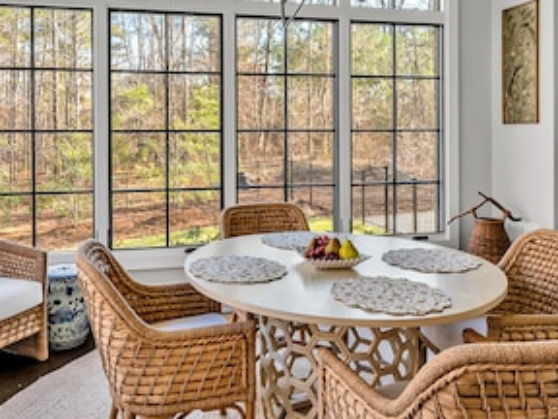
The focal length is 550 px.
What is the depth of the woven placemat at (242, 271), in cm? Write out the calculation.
Endpoints: (186, 268), (286, 271)
Real size ~ 37.0 cm
Size in the image = sqrt((286 - 186)**2 + (271 - 268)**2) = 100 px
Depth = focal length * real size / size in the image = 550 * 37.0 / 100 = 203.5 cm
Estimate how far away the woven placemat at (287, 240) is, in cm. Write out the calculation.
Endpoints: (261, 236), (312, 238)
Real size ~ 24.1 cm
Size in the image = sqrt((312 - 261)**2 + (238 - 236)**2) = 51 px
Depth = focal length * real size / size in the image = 550 * 24.1 / 51 = 259.9 cm
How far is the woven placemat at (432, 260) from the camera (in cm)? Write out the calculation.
Endpoints: (383, 260), (482, 260)
Real size ~ 39.4 cm
Size in the image = 482 - 383 = 99 px
Depth = focal length * real size / size in the image = 550 * 39.4 / 99 = 218.9 cm
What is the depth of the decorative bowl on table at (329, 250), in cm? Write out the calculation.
Endpoints: (302, 256), (364, 256)
Real size ~ 23.3 cm
Size in the image = 364 - 302 = 62 px
Depth = focal length * real size / size in the image = 550 * 23.3 / 62 = 206.7 cm
